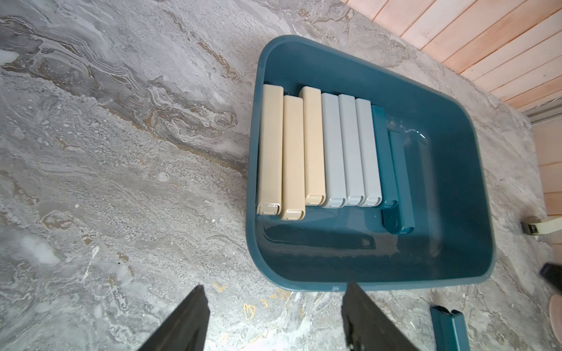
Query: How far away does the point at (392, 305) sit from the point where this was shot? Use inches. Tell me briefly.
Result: It's about 11 inches away.
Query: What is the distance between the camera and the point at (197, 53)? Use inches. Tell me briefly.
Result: The depth is 10 inches.
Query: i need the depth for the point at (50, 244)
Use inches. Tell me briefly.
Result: 7 inches, roughly.
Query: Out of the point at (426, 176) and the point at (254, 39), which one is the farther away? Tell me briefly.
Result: The point at (426, 176) is more distant.
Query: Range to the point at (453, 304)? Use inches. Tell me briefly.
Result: Looks like 12 inches.
